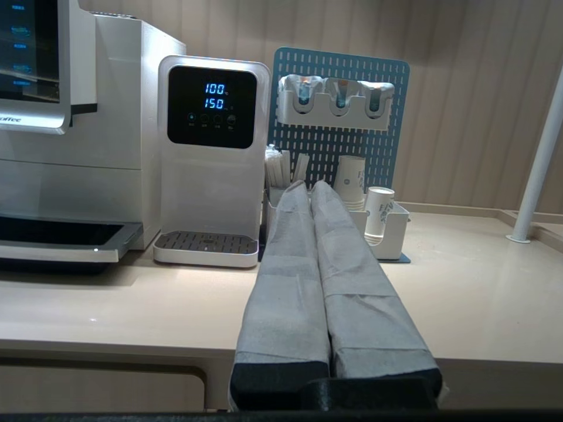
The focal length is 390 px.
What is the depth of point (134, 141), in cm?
64.4
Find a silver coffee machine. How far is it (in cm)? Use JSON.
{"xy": [50, 65], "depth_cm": 51.2}
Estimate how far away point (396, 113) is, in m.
0.841
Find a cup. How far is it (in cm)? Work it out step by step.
Location: (379, 203)
Endpoints: (377, 237), (380, 187)
Size in the image = sqrt((380 - 377)^2 + (237 - 187)^2) = 50 px
Actual size: about 9.9 cm
Depth = focal length * actual size / size in the image = 390 * 9.9 / 50 = 77.2 cm
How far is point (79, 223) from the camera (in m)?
0.671
